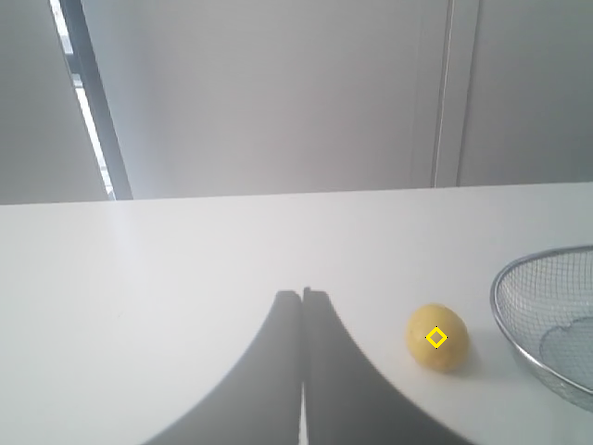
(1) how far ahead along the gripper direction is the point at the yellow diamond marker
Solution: 9.2 inches.
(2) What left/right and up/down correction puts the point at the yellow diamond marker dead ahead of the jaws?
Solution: Right 4.8 inches, down 7.1 inches.
